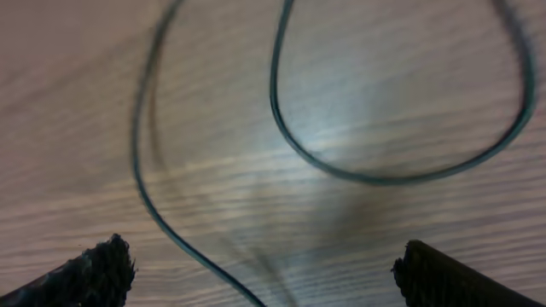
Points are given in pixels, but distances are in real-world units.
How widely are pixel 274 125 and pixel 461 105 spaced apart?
0.118 m

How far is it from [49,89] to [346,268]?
28.3 cm

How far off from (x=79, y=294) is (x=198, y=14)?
20.0 cm

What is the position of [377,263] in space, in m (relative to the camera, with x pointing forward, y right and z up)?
(0.174, 0.068, -0.070)

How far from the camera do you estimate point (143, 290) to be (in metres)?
0.210

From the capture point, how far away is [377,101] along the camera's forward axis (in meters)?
0.179

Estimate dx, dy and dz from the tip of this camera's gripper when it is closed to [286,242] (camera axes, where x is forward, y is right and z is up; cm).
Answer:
(9.3, 1.1, -2.7)

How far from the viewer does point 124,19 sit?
0.740 feet

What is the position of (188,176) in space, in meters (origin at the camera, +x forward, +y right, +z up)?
(0.206, -0.061, -0.018)

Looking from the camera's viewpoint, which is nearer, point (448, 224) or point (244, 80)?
point (448, 224)

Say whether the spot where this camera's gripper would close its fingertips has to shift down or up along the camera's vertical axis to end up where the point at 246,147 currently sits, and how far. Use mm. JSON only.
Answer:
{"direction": "up", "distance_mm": 38}

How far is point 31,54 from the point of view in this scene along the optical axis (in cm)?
24.6

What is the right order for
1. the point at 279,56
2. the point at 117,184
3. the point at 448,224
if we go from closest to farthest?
1. the point at 448,224
2. the point at 279,56
3. the point at 117,184

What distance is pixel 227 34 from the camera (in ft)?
0.671

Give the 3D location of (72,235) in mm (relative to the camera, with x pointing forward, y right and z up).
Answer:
(227, -165, -69)

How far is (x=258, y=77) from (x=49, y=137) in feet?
0.629

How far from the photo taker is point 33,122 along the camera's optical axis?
24.2 centimetres

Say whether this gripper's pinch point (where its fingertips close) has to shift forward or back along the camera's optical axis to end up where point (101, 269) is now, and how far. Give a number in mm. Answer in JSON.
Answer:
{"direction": "back", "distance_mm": 17}

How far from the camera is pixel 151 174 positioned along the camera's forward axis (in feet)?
0.700

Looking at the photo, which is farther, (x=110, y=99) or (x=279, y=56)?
(x=110, y=99)

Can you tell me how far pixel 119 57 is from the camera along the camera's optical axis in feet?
0.737

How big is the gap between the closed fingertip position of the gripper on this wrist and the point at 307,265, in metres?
0.101

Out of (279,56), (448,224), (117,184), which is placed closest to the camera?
(448,224)

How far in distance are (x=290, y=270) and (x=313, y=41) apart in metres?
0.157

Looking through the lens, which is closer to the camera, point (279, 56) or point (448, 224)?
point (448, 224)

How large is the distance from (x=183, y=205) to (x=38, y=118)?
15.9 cm

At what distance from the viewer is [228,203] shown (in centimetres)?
19.8
